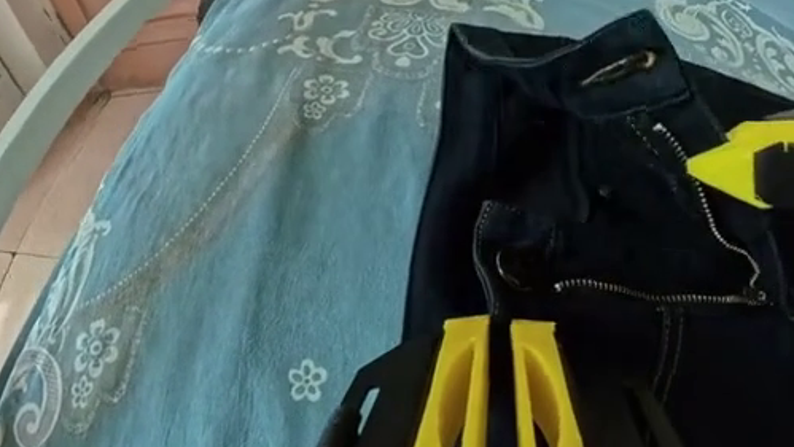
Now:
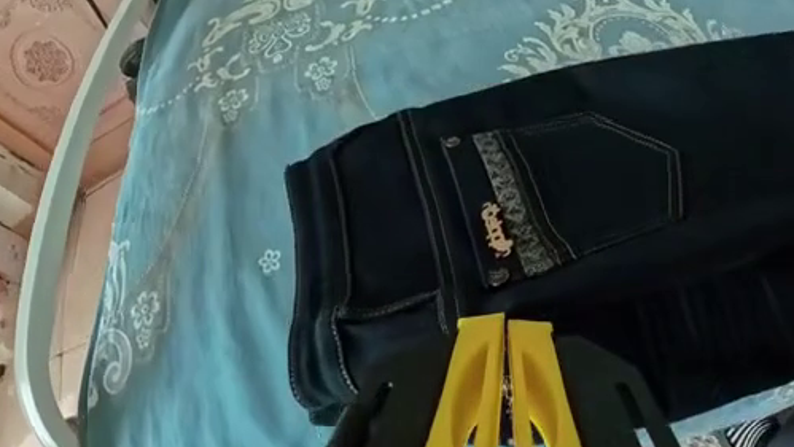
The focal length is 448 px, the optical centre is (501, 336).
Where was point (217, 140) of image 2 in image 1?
[283, 138]
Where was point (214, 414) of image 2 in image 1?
out of view
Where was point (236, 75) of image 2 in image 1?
[341, 57]
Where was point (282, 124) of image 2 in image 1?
[384, 161]
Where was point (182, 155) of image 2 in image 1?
[226, 133]
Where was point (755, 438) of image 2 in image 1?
out of view
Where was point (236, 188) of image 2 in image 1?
[287, 228]
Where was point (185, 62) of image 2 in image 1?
[279, 9]
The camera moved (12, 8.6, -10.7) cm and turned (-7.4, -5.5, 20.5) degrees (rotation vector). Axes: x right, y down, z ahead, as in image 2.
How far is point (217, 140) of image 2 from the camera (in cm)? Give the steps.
In image 1: (283, 138)
Lens distortion: too large to triangulate
Depth by eye ≈ 38.0 cm
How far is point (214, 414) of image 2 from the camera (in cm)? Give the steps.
In image 1: out of view, so can't triangulate
Depth by eye ≈ 30.6 cm
